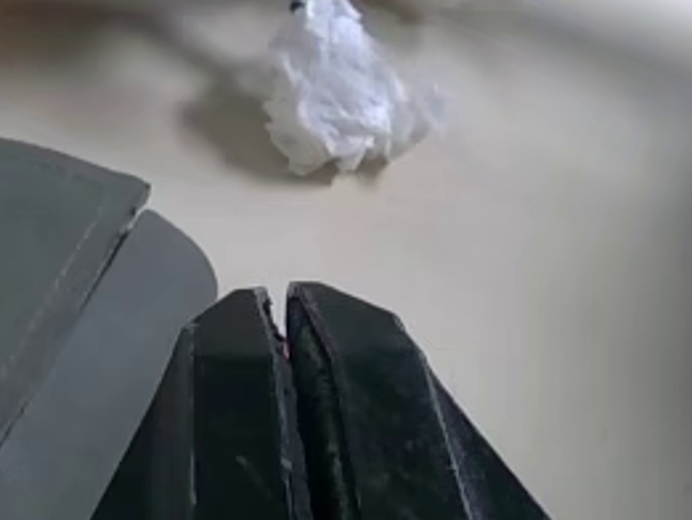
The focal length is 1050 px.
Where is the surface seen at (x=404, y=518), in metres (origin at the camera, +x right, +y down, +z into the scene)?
(0.003, 0.016, 0.066)

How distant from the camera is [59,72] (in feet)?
0.932

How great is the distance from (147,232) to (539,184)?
143mm

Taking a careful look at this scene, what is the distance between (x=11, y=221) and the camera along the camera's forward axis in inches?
7.35

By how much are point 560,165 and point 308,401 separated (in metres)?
0.253

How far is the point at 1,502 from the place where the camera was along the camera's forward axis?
15.1 cm

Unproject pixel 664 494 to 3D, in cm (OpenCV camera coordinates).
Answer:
(6.6, 4.9, 23.2)

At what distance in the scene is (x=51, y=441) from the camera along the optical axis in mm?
164

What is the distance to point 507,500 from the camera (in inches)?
2.79

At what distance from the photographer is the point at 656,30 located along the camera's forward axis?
1.322 ft

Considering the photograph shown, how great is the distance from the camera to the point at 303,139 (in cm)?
27.4

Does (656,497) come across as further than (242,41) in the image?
No

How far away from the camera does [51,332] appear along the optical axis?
168mm

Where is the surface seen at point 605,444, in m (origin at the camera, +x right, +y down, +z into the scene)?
(0.056, 0.040, 0.239)

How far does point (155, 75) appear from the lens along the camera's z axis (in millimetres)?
296

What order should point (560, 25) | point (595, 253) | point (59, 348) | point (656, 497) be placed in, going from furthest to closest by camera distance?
point (560, 25), point (595, 253), point (656, 497), point (59, 348)

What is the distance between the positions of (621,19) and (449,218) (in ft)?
0.529

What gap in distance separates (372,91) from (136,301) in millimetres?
113

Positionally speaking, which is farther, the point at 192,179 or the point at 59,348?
the point at 192,179

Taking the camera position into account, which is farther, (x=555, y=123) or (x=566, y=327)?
(x=555, y=123)

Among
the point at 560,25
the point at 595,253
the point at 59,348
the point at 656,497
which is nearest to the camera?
the point at 59,348

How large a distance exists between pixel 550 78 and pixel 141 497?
30.8 centimetres

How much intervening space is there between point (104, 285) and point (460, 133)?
6.21 inches
